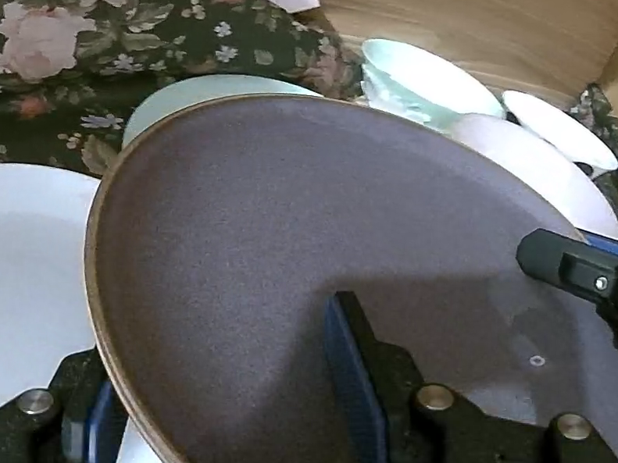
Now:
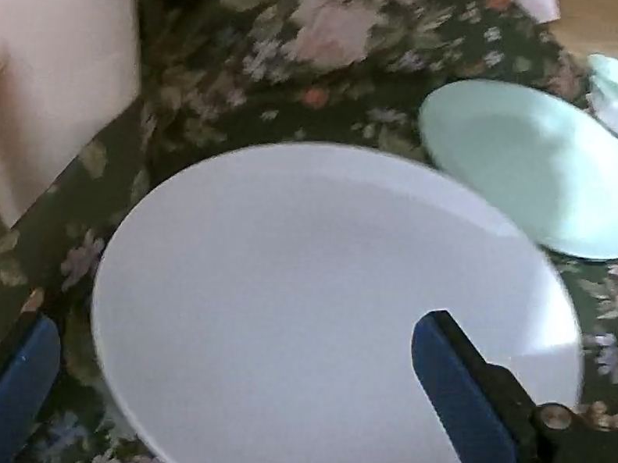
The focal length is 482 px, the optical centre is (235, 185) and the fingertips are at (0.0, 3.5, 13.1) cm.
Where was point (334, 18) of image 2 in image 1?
[37, 27]
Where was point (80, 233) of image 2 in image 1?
out of view
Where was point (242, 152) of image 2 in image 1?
out of view
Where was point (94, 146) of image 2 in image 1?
out of view
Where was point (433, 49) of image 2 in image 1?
[150, 50]
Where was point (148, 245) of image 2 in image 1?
out of view
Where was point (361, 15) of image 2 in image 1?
[67, 22]
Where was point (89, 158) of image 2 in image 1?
out of view
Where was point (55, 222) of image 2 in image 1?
out of view
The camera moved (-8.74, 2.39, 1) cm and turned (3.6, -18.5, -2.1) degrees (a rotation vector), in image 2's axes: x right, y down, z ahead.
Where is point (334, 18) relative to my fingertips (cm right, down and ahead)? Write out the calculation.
Same point in image 1: (37, 27)
Lens distortion: too large to triangulate
Depth by eye ≈ 28.5 cm
Right of the camera ≈ 6.2 cm
Down from the camera ≈ -10.5 cm
Offset = (right, down, depth) - fingertips = (6.2, -10.5, 28.5) - (0.0, 3.5, 13.1) = (6.2, -14.0, 15.4) cm
If I closed now, would that point be between the fingertips? no
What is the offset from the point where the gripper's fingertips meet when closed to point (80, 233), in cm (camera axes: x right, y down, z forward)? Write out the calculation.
Same point in image 1: out of view, so can't triangulate
Depth by eye ≈ 17.6 cm
Right of the camera ≈ -5.9 cm
Down from the camera ≈ 1.8 cm
Offset = (right, down, depth) - fingertips = (-5.9, 1.8, 17.6) - (0.0, 3.5, 13.1) = (-5.9, -1.7, 4.5) cm
If I closed now, would that point be between the fingertips? no
